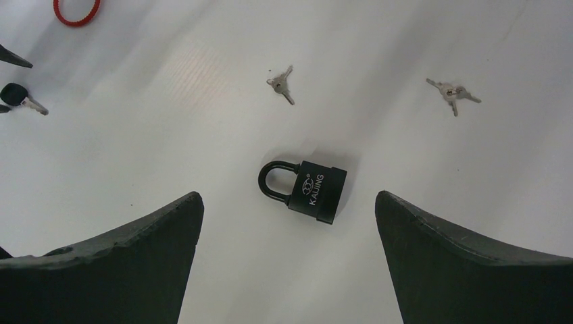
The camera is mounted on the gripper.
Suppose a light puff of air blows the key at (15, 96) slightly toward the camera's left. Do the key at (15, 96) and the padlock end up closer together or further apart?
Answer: Further apart
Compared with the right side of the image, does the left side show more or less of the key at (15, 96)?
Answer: More
